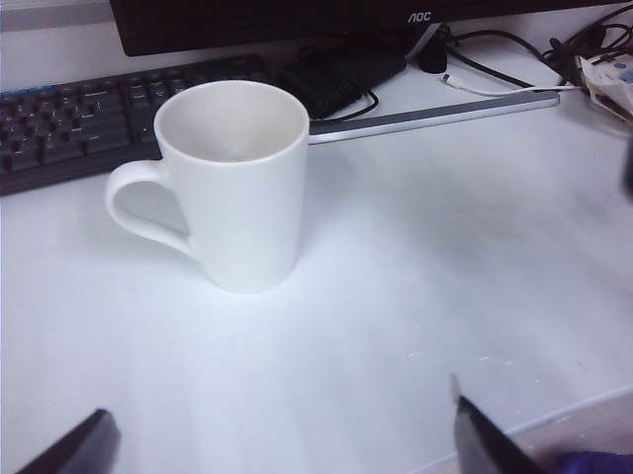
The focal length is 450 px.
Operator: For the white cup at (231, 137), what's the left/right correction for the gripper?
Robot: 5.5 cm to the left
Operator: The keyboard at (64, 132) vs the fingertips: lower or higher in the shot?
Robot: higher
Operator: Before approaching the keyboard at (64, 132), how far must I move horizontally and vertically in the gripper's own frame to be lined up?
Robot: 22.2 cm to the left and 3.2 cm down
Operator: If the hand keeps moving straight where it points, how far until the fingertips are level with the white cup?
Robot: 23.1 cm
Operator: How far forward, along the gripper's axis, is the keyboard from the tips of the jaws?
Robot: 32.4 cm
